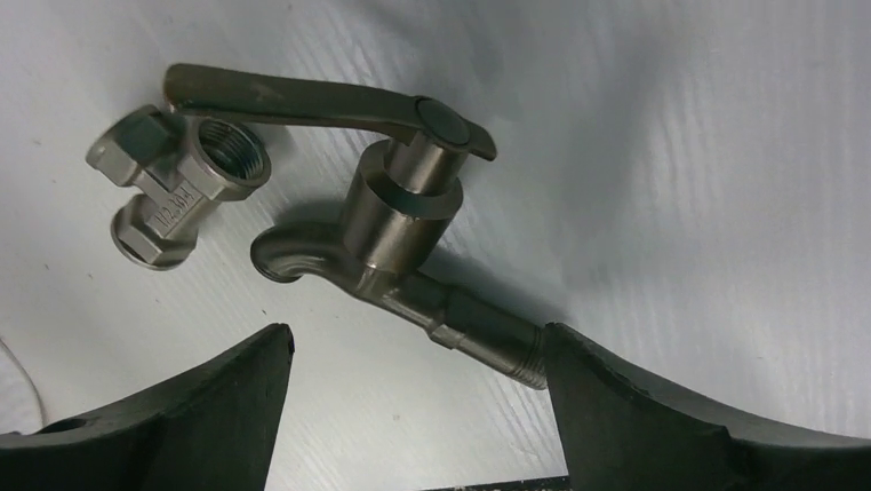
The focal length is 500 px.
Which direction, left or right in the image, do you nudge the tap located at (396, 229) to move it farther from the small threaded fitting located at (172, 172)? Right.
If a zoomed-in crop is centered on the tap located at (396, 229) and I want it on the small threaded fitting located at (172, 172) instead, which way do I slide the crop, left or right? Left.
